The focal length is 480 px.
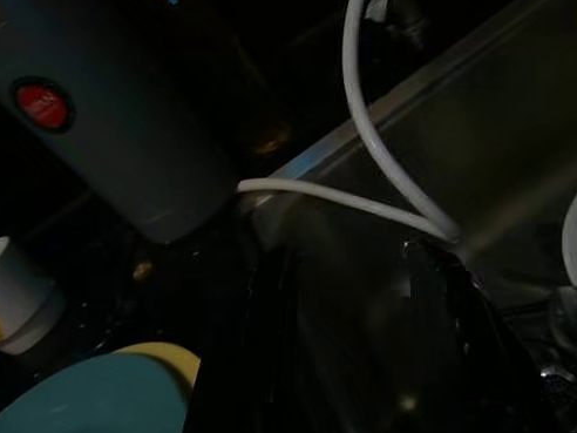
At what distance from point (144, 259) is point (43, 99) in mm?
164

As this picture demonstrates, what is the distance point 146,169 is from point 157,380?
18.4cm

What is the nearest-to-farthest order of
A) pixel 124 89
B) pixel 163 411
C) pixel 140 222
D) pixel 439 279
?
pixel 439 279 < pixel 163 411 < pixel 124 89 < pixel 140 222

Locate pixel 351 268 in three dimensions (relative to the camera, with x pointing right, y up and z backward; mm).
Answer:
(58, -47, -440)

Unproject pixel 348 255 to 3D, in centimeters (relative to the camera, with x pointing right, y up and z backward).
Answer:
(5.6, -3.5, -43.6)

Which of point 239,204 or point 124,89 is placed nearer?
point 124,89

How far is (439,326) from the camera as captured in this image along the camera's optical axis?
8.1 centimetres

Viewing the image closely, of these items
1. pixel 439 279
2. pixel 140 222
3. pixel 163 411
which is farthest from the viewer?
pixel 140 222

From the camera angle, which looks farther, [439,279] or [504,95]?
[504,95]

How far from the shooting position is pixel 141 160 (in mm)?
385

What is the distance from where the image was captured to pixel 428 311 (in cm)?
8.7

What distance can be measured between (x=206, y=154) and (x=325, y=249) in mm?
134

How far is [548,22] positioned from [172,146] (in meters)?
0.376

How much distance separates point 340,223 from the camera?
0.430m

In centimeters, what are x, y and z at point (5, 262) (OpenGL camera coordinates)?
(-23.9, -3.8, -41.6)

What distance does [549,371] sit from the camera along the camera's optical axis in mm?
375

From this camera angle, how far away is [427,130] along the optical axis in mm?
457

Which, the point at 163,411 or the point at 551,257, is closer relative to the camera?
the point at 163,411

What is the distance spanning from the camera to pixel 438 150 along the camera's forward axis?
46.9 centimetres

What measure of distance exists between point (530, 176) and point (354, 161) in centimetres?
21.2

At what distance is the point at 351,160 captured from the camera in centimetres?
44.7

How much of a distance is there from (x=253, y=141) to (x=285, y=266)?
0.381m

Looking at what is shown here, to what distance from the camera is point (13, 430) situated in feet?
1.023
